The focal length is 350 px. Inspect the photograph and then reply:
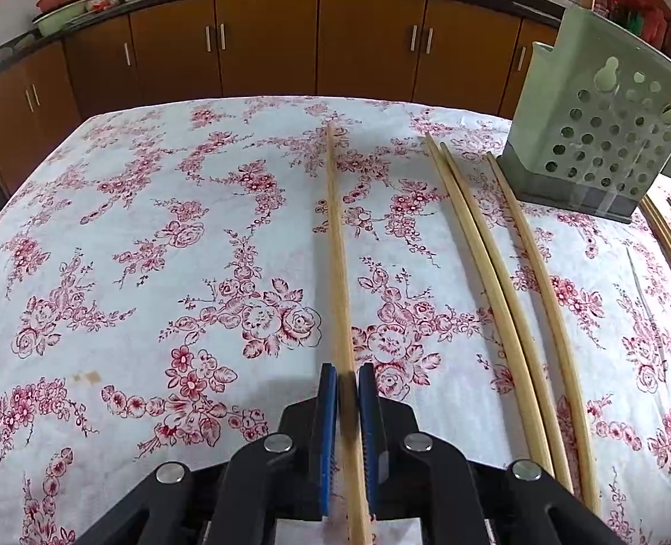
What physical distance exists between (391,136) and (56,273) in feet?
0.82

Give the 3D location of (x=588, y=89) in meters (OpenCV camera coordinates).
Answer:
(0.147, -0.111, 0.146)

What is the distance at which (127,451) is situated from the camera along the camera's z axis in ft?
0.33

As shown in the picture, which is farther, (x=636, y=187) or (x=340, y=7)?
(x=340, y=7)

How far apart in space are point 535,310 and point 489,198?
9.0 centimetres

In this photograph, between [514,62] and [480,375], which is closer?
[480,375]

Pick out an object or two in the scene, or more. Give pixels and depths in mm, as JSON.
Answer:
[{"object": "green perforated holder", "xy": [603, 134], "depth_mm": 166}, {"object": "chopstick", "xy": [338, 236], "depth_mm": 178}]

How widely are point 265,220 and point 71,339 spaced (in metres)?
0.12

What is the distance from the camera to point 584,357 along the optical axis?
13.5 cm

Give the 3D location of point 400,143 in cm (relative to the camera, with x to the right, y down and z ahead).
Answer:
(4.8, -9.8, 24.9)

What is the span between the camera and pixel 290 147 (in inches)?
9.39

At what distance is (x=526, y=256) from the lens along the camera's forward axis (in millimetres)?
178

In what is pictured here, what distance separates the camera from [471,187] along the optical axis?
0.718 ft

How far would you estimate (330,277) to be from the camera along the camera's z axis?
0.530 feet

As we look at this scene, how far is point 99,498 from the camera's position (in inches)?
3.41

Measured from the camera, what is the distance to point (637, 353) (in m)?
0.14

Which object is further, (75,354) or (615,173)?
(615,173)

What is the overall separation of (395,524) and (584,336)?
12.9 centimetres
